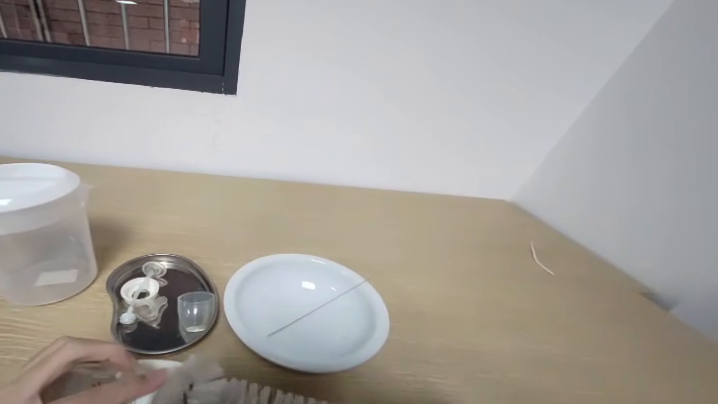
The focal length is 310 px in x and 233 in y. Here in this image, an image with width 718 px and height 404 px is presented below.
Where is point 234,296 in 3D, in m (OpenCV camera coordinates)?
(-0.152, 0.156, 0.361)

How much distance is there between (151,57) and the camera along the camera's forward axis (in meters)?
0.586

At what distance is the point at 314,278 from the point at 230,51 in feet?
2.152

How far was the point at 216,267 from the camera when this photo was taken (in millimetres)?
478

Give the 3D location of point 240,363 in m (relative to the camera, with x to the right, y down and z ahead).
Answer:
(-0.131, 0.240, 0.333)

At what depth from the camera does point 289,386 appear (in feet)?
1.090

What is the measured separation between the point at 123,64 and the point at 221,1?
288mm

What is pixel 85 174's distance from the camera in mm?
573

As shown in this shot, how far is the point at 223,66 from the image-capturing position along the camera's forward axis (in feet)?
2.103

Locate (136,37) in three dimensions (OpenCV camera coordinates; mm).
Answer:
(-1024, -1049, 1167)

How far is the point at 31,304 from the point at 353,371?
16.74 inches

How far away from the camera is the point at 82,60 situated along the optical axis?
52.5 cm

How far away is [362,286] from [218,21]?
0.743 metres

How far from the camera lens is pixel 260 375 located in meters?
0.329

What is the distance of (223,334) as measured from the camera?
1.191 ft

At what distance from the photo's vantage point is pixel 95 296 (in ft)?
1.127
